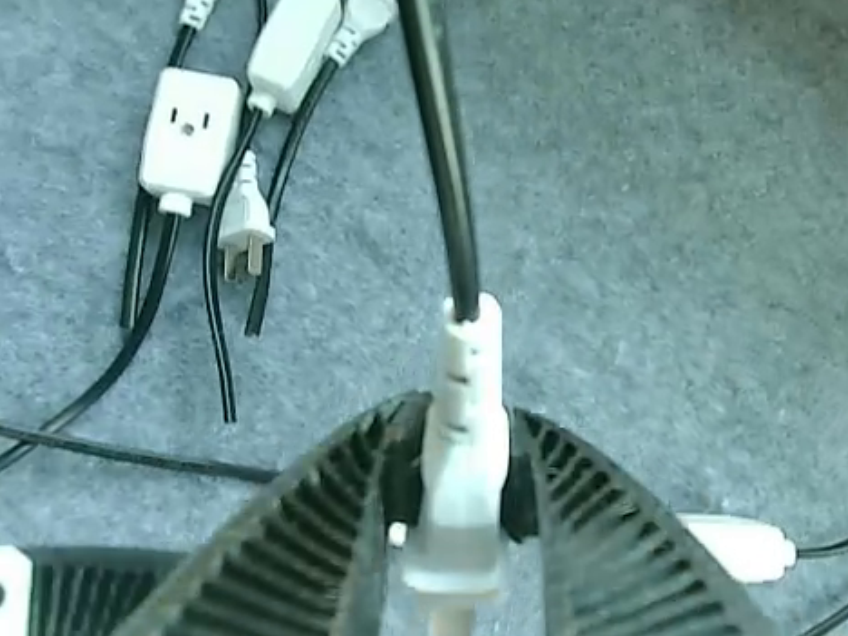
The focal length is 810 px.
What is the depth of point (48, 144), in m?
0.326
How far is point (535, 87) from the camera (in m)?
0.366
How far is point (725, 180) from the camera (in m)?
0.371
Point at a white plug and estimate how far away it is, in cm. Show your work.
Location: (194, 122)
Edge pixels: (172, 213), (205, 74)
Apparent size = sqrt((205 - 172)^2 + (213 - 74)^2) = 143 px
True size: about 5.7 cm
Depth = focal length * true size / apparent size = 810 * 5.7 / 143 = 32.3 cm
